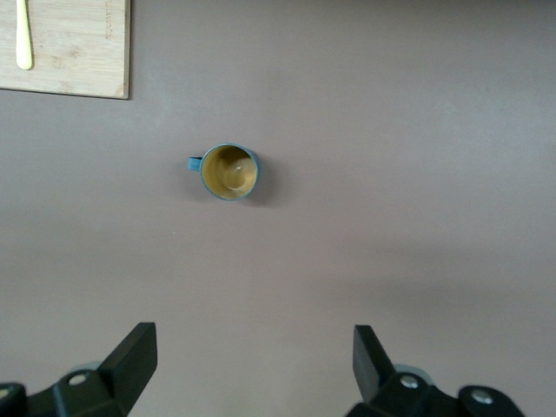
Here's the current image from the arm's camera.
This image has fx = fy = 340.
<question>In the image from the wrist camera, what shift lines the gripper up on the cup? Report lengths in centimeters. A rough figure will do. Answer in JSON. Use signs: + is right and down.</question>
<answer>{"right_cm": -7, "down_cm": -8}</answer>
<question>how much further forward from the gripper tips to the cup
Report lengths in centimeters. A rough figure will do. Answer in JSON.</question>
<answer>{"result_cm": 42}</answer>
